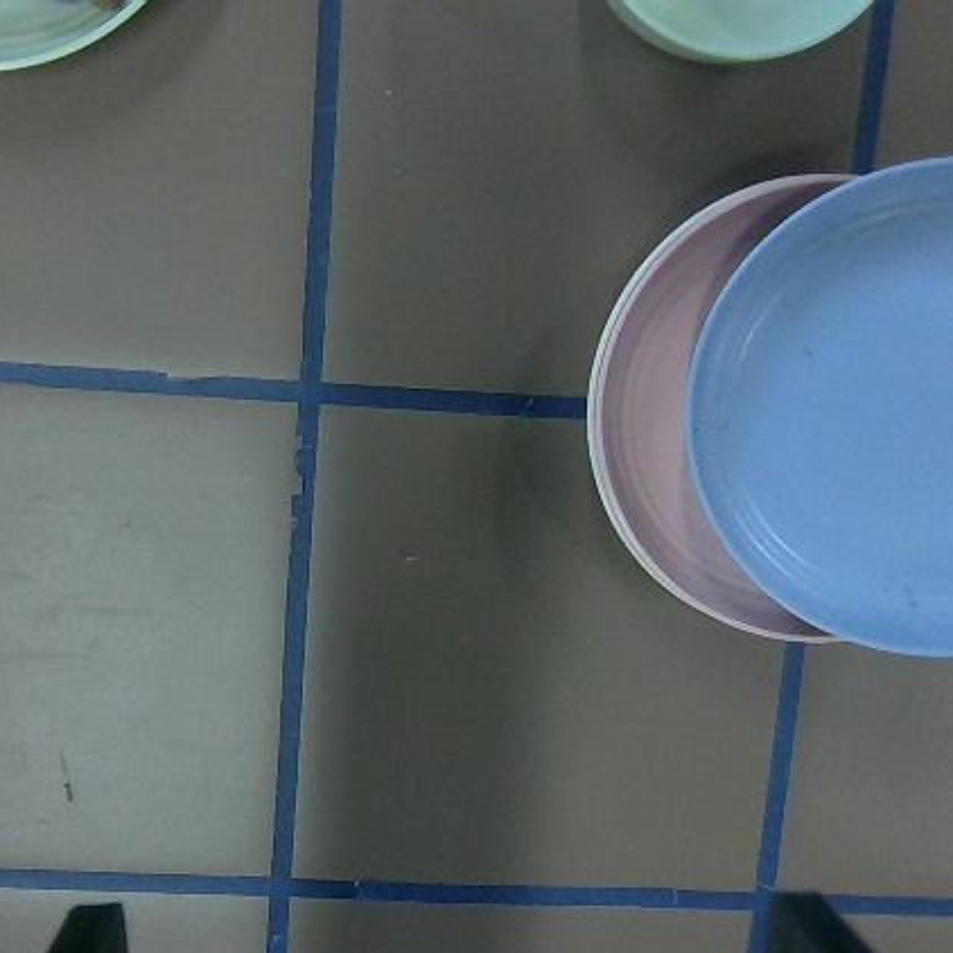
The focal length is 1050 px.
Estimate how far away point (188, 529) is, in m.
0.48
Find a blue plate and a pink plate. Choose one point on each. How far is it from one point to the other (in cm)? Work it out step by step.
Blue plate: pixel (881, 378), depth ≈ 47.0 cm
Pink plate: pixel (651, 333), depth ≈ 46.7 cm
Difference across the image ≈ 10.6 cm
Depth difference = 47.0 - 46.7 = 0.3 cm
Distance = √(difference across the image² + depth difference²) = √(10.6² + 0.3²) = 10.6 cm
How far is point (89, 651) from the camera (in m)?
0.49
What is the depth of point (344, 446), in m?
0.48
